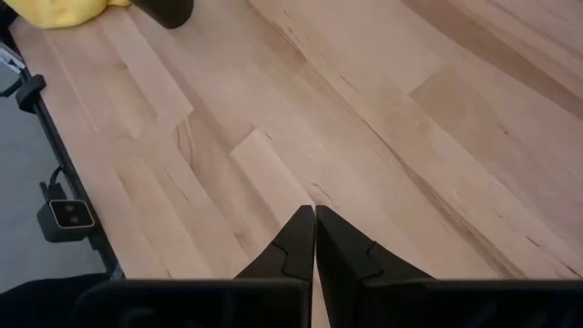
[request] Given 10 cm, is point (272, 79) nearer the camera than that?
[reply] no
[request] Report the depth value at point (393, 107). In centimeters, please.
[reply] 29.5
[request] In terms of distance to the camera, which is greater: point (481, 97) or point (92, 230)?
[reply] point (92, 230)
[request] How far away from the viewer does point (561, 16) sit in centimeters?
[reply] 26.3
[request] distance camera point (58, 236)
In centimeters, please.
[reply] 33.8
[request] For this image, determine the depth of point (544, 214). In centimeters, please.
[reply] 24.2
